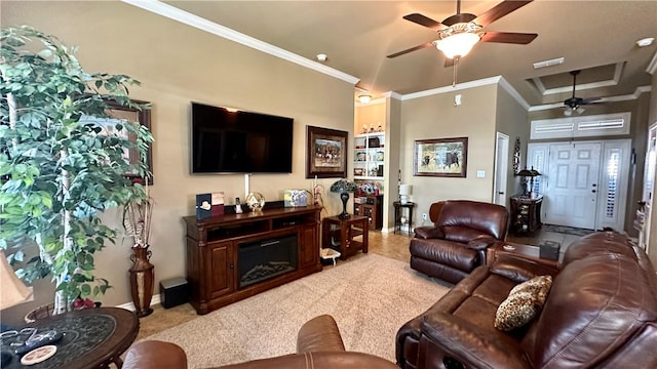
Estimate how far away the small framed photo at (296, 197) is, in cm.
365.0
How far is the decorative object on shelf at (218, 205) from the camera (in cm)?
288.1
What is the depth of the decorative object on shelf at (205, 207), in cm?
275.8
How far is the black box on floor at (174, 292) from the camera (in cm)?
269.1
